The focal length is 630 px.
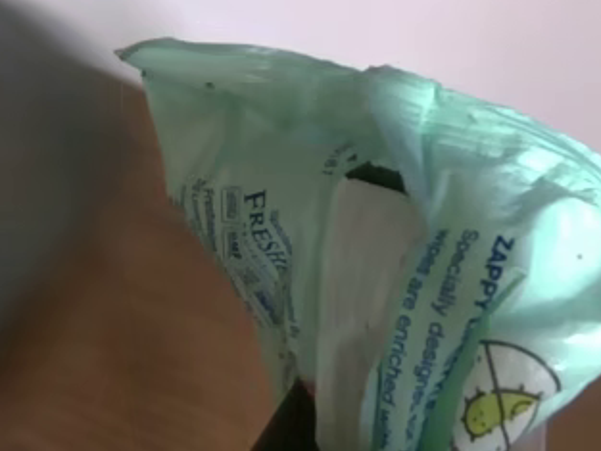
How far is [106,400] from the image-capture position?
50.8 centimetres

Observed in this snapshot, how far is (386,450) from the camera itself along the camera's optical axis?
0.069m

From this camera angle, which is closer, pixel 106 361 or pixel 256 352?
pixel 106 361

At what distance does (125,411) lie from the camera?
1.671 feet

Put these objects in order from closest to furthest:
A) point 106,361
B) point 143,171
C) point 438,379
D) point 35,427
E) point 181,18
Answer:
1. point 438,379
2. point 35,427
3. point 106,361
4. point 181,18
5. point 143,171

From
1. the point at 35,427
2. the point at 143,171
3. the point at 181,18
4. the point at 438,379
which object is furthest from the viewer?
the point at 143,171

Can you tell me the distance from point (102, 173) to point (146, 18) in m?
0.150

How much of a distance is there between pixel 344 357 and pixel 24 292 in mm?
500

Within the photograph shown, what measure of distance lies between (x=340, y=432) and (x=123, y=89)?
0.637 metres

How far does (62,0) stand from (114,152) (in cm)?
14.7

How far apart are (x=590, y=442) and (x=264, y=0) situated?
586 millimetres

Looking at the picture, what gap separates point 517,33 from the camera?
19.45 inches

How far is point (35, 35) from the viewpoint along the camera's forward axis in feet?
2.116

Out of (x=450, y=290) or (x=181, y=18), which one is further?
(x=181, y=18)

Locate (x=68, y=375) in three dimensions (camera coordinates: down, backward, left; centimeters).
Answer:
(11.3, -50.6, 17.5)

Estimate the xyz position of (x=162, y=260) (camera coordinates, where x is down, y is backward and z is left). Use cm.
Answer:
(3.0, -58.4, 12.3)

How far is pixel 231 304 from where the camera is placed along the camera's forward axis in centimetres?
59.2

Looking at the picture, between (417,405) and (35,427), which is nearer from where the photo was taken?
(417,405)

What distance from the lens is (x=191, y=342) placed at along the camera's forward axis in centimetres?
55.7

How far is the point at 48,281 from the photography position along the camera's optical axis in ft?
1.756

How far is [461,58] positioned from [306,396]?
49.3 cm

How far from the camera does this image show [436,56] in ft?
1.736

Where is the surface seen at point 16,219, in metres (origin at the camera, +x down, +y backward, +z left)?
(-0.006, -0.549, 0.234)
